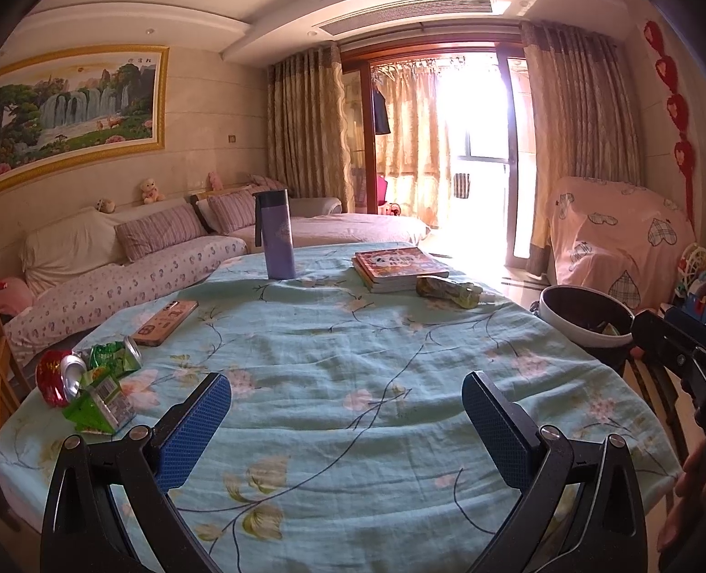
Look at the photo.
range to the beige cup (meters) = not visible
the phone distance from lens (meters) = 0.41
relative depth the point at x=234, y=99 wrt the light blue floral cloth @ x=357, y=358 (meters) = 1.95
the point at x=462, y=357 depth (from camera) (meters) = 0.32
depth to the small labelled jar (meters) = small labelled jar not found
